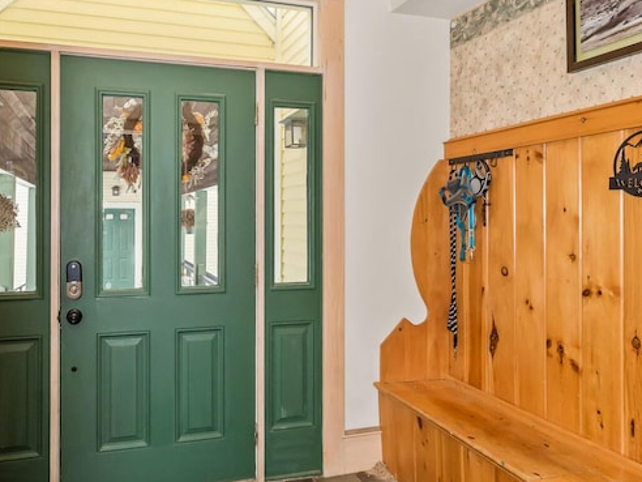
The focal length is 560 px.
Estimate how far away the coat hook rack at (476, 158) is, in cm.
276.4
